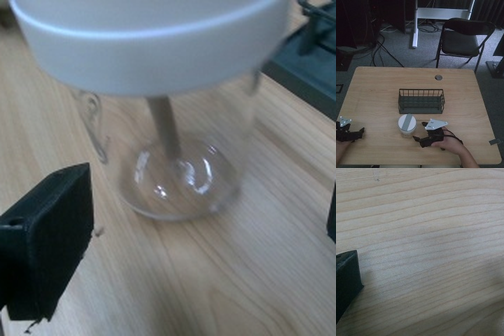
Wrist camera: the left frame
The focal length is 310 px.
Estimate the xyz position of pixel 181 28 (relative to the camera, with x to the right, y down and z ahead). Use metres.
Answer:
(0.003, -0.032, 0.069)

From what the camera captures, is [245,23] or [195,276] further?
[195,276]

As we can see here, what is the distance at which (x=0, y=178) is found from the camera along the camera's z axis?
183 millimetres

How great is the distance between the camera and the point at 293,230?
5.57 inches

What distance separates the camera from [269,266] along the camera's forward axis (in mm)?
132

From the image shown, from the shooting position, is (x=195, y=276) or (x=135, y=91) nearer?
(x=135, y=91)

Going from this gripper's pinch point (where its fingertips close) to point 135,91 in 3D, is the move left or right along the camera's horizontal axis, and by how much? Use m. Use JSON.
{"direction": "left", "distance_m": 0.022}

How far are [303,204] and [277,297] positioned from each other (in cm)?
4.9

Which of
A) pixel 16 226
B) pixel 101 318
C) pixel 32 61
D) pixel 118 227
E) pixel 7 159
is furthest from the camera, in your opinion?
pixel 32 61

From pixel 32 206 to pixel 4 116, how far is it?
17.8cm

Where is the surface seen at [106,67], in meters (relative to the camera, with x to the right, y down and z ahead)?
(-0.015, -0.025, 0.076)

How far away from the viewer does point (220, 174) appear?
13.5cm

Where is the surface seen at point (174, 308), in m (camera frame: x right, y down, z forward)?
(0.003, 0.058, 0.126)

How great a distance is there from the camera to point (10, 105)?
0.746ft

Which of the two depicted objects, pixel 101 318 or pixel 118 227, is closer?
pixel 101 318

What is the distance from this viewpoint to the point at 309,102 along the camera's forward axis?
19.3 centimetres

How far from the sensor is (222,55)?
7.6 centimetres

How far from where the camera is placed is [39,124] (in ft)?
0.692

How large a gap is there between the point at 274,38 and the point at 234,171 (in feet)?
0.229

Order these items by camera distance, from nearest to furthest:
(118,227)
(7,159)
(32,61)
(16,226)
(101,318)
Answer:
1. (16,226)
2. (101,318)
3. (118,227)
4. (7,159)
5. (32,61)

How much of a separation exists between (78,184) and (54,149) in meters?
0.121

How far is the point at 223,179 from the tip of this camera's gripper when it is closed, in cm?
3.1

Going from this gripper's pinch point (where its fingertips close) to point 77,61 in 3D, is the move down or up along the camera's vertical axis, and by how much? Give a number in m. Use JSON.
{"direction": "up", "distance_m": 0.033}

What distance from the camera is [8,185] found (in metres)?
0.180

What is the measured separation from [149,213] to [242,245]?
46 millimetres

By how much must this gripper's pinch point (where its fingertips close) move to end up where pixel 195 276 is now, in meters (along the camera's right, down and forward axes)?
(-0.001, 0.041, 0.021)

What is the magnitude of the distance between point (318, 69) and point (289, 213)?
10.3cm
